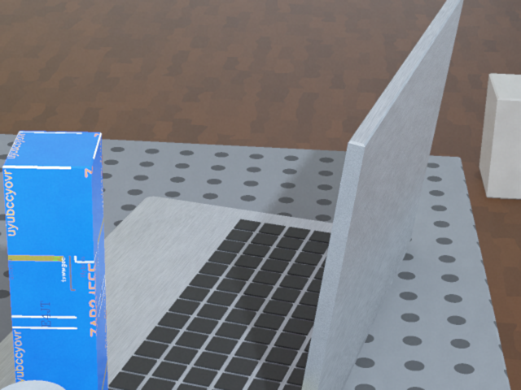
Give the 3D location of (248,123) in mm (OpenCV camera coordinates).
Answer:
(-34, -204, 3530)

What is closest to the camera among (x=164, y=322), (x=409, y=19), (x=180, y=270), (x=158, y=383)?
(x=158, y=383)

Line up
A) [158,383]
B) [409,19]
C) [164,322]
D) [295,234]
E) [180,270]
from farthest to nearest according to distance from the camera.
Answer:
[409,19]
[295,234]
[180,270]
[164,322]
[158,383]

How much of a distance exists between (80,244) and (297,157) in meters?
0.521

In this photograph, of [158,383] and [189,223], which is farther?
[189,223]

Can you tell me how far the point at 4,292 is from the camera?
2.719ft

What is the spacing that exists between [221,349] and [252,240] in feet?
0.511

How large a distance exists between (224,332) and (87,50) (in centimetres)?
347.5

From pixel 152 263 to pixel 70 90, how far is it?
9.764 feet

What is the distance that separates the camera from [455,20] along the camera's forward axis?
810 mm

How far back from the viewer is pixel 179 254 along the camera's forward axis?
0.862 meters

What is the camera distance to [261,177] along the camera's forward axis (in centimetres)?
102.7

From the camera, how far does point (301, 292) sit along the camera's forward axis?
2.677 feet

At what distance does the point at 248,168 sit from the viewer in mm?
1044

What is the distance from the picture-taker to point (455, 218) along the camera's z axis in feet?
3.154

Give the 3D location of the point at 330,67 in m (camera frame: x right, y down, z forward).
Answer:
(0.231, -0.418, 4.041)

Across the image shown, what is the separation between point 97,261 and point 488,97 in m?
2.671

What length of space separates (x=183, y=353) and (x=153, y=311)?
57 mm

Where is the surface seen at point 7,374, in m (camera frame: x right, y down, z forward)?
(-0.146, 0.104, 0.712)

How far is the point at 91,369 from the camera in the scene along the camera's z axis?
593 mm

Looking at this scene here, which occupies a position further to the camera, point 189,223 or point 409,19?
point 409,19

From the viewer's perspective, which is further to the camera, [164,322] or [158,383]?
[164,322]

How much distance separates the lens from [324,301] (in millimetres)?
594
